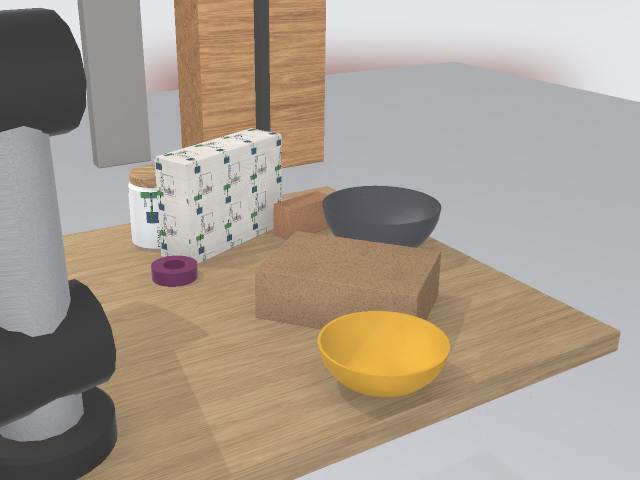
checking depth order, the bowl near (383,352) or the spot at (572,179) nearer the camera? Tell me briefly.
The bowl near (383,352), it seems.
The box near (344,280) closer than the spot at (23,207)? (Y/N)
N.
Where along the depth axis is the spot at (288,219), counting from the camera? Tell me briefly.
The depth is 1204mm.
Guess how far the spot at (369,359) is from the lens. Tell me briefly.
I'd say 881mm.
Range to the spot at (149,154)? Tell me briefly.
4093mm, roughly.
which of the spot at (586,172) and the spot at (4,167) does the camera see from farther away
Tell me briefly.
The spot at (586,172), by depth.
